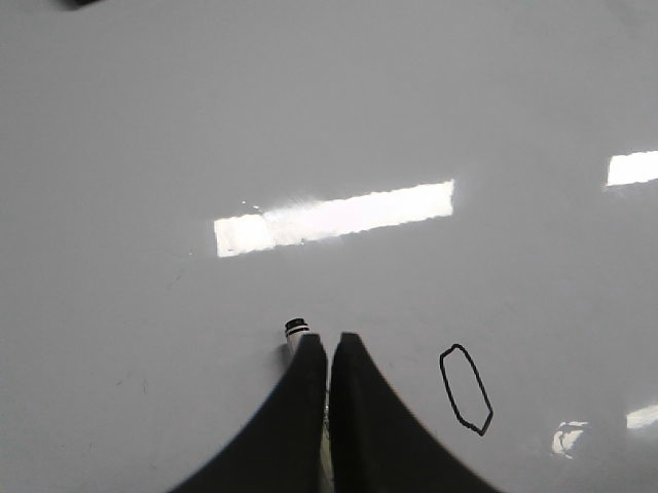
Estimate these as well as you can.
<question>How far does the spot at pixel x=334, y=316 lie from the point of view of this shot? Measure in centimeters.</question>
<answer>34.7 centimeters</answer>
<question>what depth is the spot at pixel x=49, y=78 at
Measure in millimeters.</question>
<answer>389 millimeters</answer>
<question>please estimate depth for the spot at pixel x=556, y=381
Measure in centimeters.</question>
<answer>35.4 centimeters</answer>
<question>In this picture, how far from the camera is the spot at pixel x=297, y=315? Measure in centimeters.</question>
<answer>34.3 centimeters</answer>
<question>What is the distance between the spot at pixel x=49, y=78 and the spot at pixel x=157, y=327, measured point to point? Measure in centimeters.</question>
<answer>21.5 centimeters</answer>
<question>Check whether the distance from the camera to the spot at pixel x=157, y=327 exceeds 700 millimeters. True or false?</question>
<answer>false</answer>
